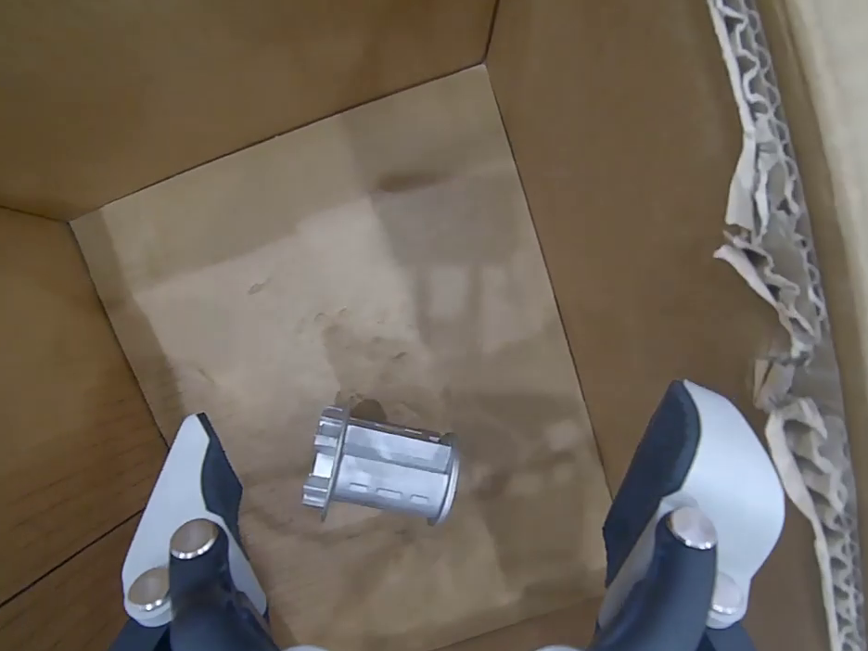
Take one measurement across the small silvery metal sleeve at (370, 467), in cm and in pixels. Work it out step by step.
Actual span: about 6.2 cm
Endpoints: (315, 455), (456, 487)
Apparent span = sqrt((456 - 315)^2 + (487 - 455)^2) = 145 px
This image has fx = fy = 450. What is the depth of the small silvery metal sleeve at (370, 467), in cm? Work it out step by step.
Distance from the camera = focal length * actual span / apparent span = 450 * 6.2 / 145 = 19.2 cm
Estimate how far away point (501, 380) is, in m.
0.231
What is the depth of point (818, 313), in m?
0.082
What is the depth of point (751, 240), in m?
0.085
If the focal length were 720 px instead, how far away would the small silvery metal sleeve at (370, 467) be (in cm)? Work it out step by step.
Distance from the camera = focal length * actual span / apparent span = 720 * 6.2 / 145 = 30.8 cm
